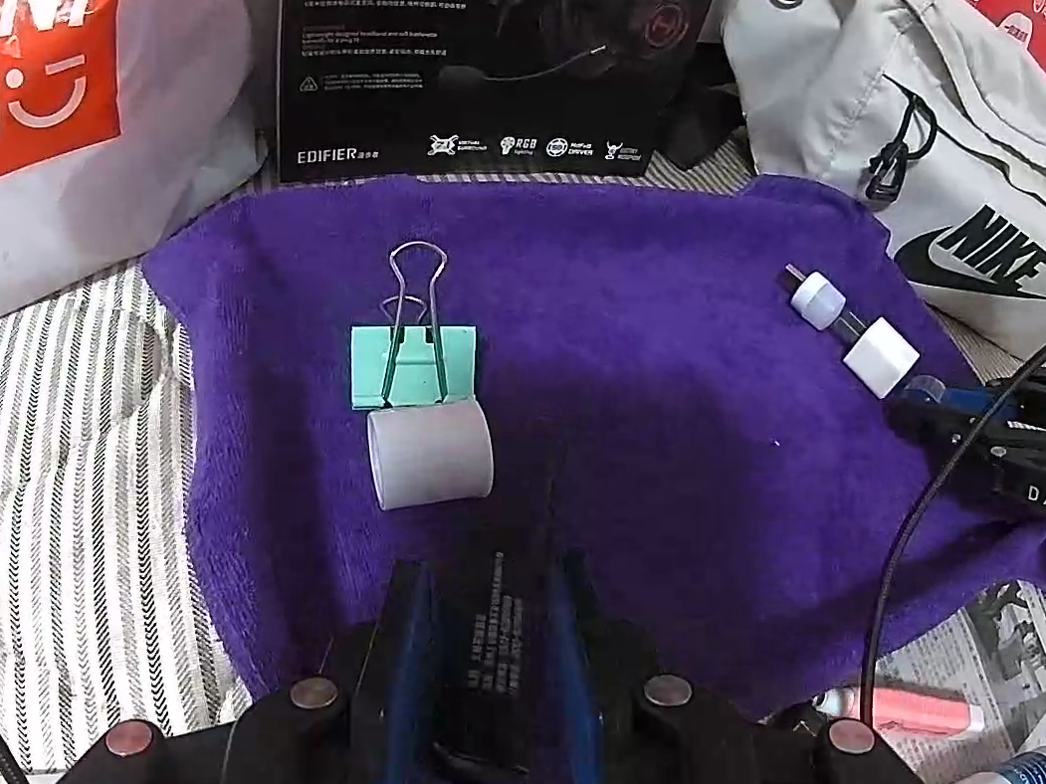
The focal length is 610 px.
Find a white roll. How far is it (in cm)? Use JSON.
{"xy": [427, 454], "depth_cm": 16.9}
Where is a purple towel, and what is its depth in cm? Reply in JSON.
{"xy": [736, 490], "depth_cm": 20.7}
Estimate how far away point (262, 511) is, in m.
0.145
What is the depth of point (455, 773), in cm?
10.0
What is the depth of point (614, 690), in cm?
7.9
